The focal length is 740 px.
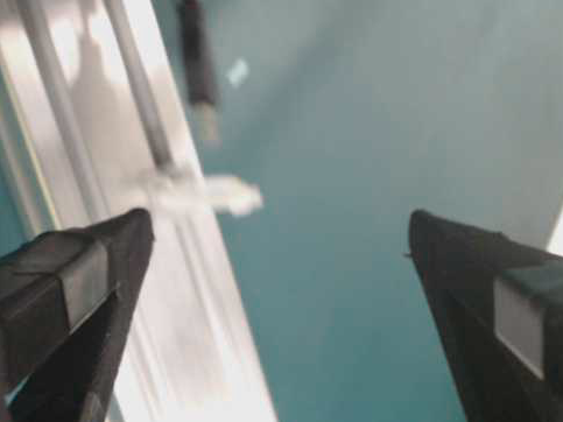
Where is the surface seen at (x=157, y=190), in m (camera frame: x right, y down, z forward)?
(-0.042, -0.007, 0.254)

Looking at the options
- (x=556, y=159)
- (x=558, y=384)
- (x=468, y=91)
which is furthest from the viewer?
(x=556, y=159)

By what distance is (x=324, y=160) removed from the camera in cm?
35.4

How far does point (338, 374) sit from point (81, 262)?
0.845 ft

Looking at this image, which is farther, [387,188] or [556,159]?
[556,159]

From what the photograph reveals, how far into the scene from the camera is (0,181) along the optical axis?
0.256 metres

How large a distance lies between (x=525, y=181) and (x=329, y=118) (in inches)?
6.82

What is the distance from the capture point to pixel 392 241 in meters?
0.384

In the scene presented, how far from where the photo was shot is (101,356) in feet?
0.438

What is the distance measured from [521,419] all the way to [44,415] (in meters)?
0.078

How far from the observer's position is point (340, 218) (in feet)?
1.183

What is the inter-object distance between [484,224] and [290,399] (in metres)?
0.170

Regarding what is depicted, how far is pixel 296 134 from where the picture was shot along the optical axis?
13.50 inches

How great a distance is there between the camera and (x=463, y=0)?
42.6cm

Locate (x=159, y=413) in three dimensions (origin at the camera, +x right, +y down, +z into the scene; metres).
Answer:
(-0.043, 0.071, 0.264)

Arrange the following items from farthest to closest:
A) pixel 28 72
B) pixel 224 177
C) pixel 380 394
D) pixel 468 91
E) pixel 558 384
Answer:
pixel 468 91 > pixel 380 394 > pixel 224 177 > pixel 28 72 > pixel 558 384

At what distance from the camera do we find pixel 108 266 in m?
0.131

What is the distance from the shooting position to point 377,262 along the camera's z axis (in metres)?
0.376

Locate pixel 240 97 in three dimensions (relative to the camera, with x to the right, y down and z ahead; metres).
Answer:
(-0.018, -0.049, 0.322)

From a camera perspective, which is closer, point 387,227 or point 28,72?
point 28,72

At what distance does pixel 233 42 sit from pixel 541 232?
0.855 feet

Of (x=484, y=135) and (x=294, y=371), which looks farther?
(x=484, y=135)
